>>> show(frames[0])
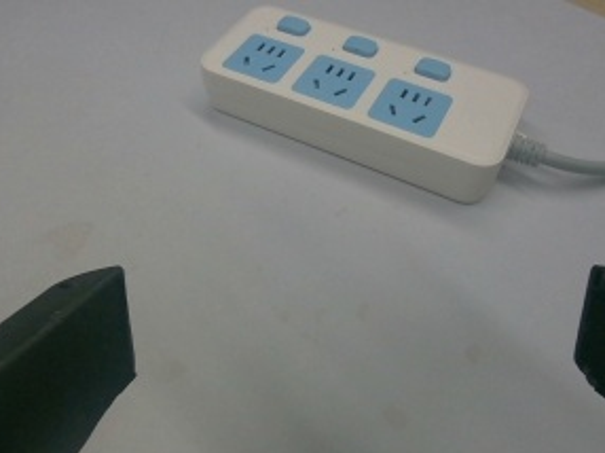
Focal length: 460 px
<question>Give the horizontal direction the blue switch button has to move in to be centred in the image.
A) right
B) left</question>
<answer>B</answer>
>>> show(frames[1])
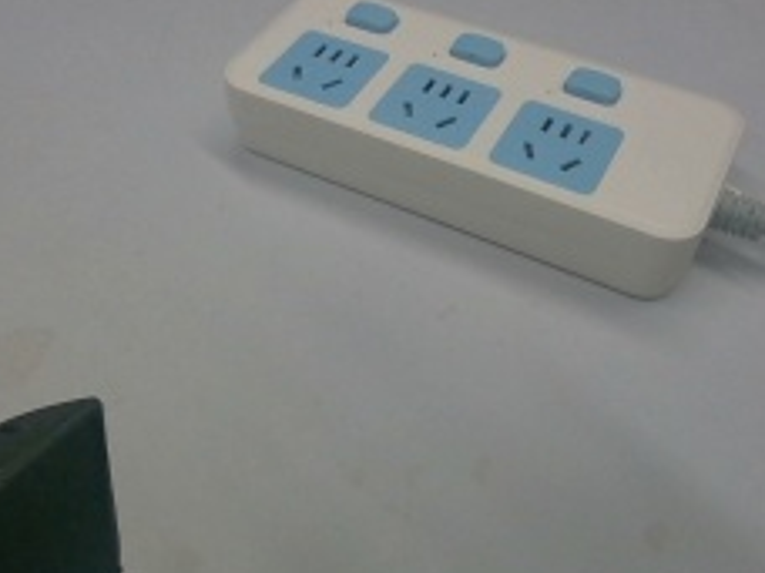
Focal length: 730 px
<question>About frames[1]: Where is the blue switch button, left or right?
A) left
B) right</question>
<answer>B</answer>
